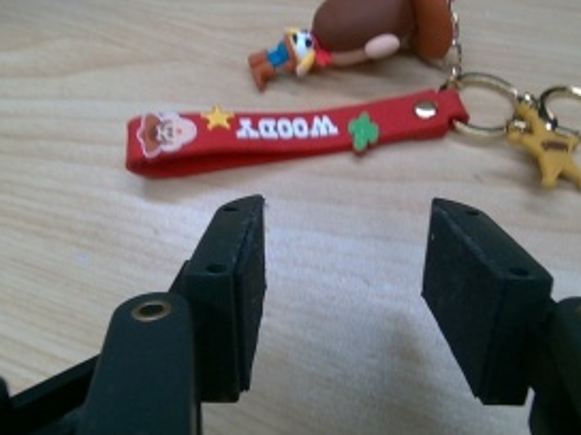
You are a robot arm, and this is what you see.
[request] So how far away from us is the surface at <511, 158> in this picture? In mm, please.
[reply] 147 mm
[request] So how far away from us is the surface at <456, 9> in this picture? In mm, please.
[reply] 188 mm
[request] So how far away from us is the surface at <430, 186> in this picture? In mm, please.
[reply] 144 mm
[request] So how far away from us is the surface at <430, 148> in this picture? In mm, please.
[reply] 151 mm
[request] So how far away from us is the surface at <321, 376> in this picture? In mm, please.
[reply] 117 mm
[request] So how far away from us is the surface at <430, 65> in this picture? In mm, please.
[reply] 172 mm
